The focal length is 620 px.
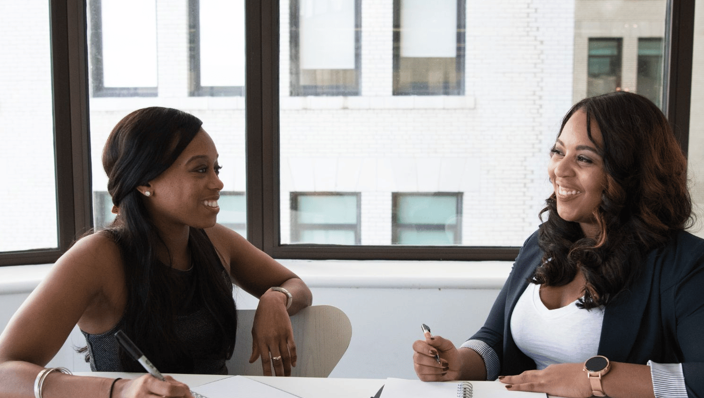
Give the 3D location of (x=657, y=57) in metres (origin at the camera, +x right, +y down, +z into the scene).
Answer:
(1.59, -0.74, 3.24)

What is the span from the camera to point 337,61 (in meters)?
3.26

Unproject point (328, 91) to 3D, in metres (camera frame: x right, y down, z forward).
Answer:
(-0.12, -0.56, 3.27)

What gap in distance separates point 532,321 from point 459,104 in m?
1.82

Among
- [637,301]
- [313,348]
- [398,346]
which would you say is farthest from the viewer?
[398,346]

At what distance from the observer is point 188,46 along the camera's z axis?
323cm

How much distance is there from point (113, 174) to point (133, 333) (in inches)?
17.9

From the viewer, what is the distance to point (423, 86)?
129 inches

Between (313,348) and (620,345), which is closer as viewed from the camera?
(620,345)

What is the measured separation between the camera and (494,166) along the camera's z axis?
3.30 metres

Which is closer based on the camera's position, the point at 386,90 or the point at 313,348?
the point at 313,348

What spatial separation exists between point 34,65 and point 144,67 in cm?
51

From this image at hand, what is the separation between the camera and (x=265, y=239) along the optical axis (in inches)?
127

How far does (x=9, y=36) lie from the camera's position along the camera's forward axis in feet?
10.1

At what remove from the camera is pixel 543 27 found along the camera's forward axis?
10.6ft

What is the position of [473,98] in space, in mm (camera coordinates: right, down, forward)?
(640, -526, 3272)

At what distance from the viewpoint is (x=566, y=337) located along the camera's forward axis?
5.12 feet

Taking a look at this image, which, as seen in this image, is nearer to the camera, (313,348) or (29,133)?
(313,348)

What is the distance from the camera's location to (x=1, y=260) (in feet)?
9.92

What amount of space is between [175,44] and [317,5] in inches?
29.8

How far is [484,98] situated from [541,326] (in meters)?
1.87

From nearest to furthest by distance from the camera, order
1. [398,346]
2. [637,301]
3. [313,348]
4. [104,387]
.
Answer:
[104,387]
[637,301]
[313,348]
[398,346]

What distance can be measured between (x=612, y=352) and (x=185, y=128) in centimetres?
128
